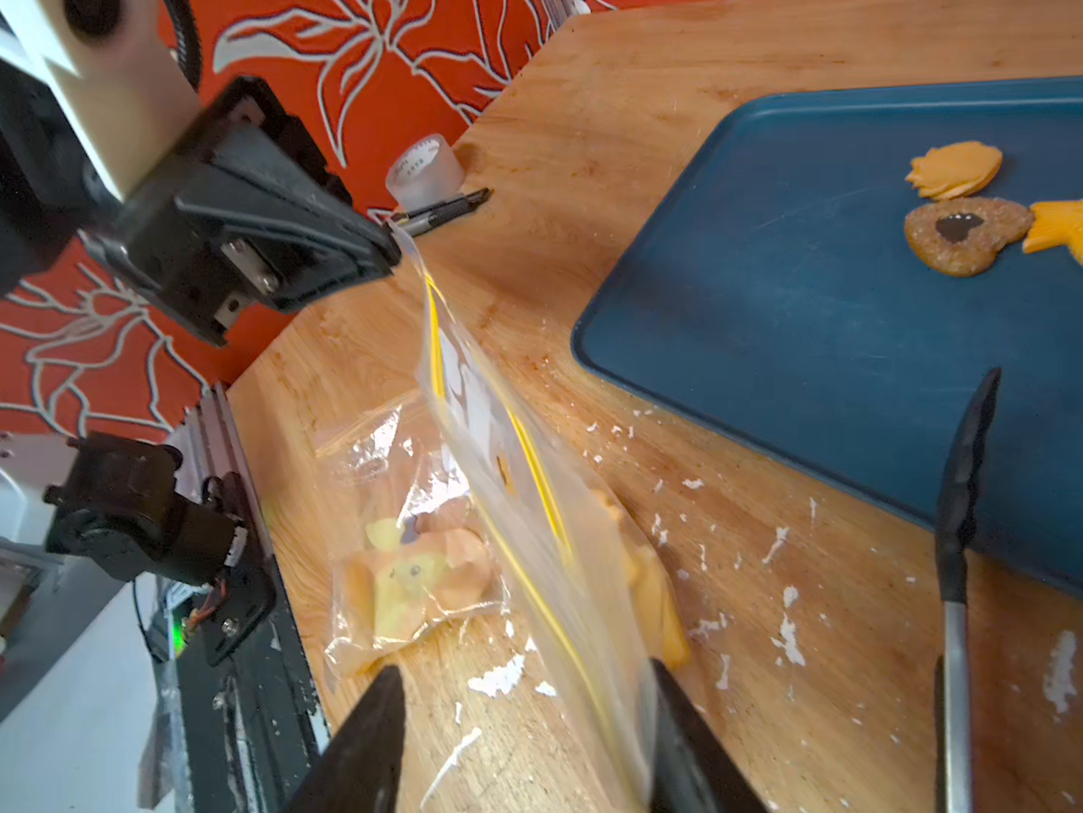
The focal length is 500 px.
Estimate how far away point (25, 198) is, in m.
0.222
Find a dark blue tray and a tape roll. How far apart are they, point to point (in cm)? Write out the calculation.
Dark blue tray: at (771, 315), depth ≈ 31.4 cm
Tape roll: at (423, 180), depth ≈ 59.9 cm
Offset in the image plane ≈ 34.3 cm
Depth offset = 59.9 − 31.4 = 28.5 cm
Total distance = √(offset in the image plane² + depth offset²) = √(34.3² + 28.5²) = 44.6 cm
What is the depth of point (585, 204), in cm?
48.0
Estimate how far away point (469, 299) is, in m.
0.498
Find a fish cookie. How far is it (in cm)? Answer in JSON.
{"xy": [958, 232], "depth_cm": 26.9}
